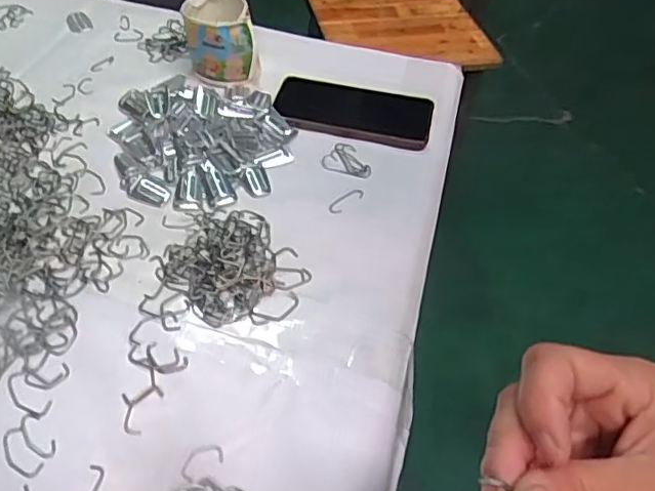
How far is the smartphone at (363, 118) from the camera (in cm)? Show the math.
Edges: (274, 99), (431, 125)
Physical size across the view: about 17.2 cm
Apparent size = sqrt((431 - 274)^2 + (125 - 99)^2) = 159 px
Focal length: about 580 px
Depth = focal length * physical size / apparent size = 580 * 17.2 / 159 = 62.7 cm
